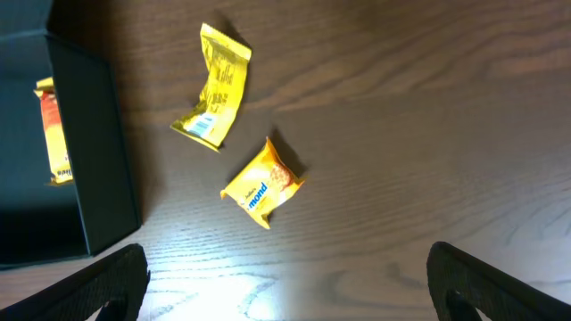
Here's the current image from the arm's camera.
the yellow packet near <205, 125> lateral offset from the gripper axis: Left 7.3 cm.
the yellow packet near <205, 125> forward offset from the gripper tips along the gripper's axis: 18.8 cm.
